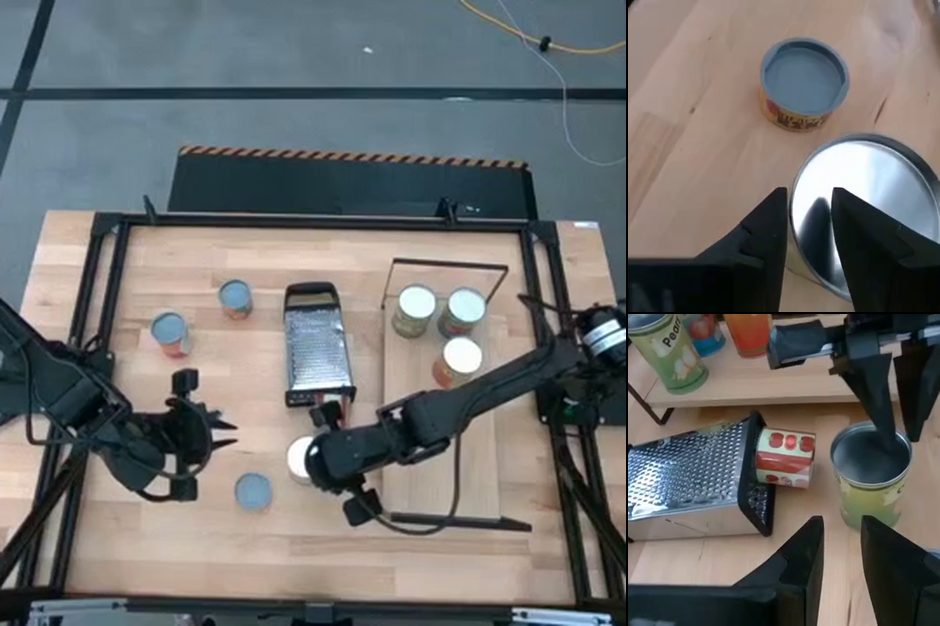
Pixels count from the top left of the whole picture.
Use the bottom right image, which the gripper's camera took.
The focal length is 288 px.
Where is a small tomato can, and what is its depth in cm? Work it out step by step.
Pixel: (785, 455)
Opposite edges: (755, 453), (813, 461)
Size in pixels = sqrt((813 - 755)^2 + (461 - 453)^2) = 59 px
Physical size ≈ 6.0 cm
Distance from the camera = focal length * physical size / size in pixels = 288 * 6.0 / 59 = 29.3 cm
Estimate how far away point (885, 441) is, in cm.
23.1
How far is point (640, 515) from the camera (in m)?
0.28
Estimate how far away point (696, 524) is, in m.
0.29
